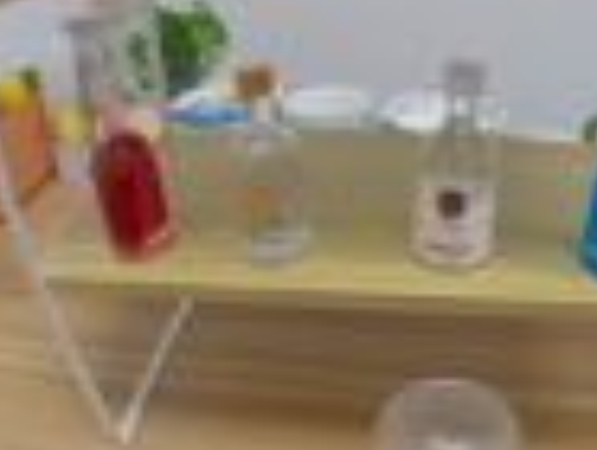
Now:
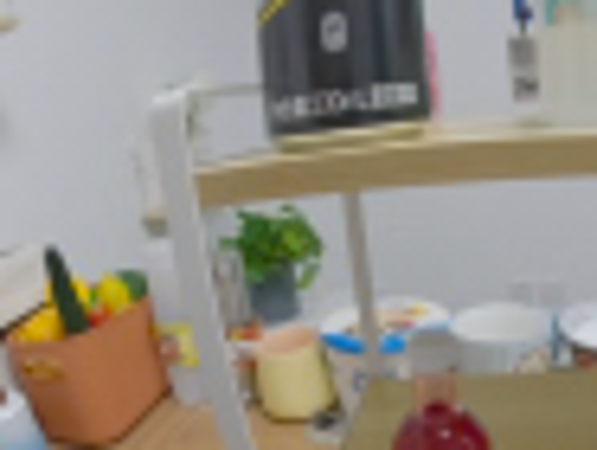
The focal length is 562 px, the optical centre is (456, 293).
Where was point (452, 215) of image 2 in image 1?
[369, 14]
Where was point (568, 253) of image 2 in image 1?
[481, 61]
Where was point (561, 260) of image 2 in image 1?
hidden
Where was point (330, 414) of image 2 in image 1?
hidden
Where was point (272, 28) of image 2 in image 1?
out of view
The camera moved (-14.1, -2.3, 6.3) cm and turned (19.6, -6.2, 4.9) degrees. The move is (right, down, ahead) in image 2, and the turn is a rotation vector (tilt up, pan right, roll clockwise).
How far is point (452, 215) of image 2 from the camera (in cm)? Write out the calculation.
In image 1: (369, 14)
Lens distortion: too large to triangulate
Depth by eye ~ 199.2 cm
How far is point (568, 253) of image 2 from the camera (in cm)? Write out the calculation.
In image 1: (481, 61)
Lens distortion: too large to triangulate
Depth by eye ~ 201.0 cm
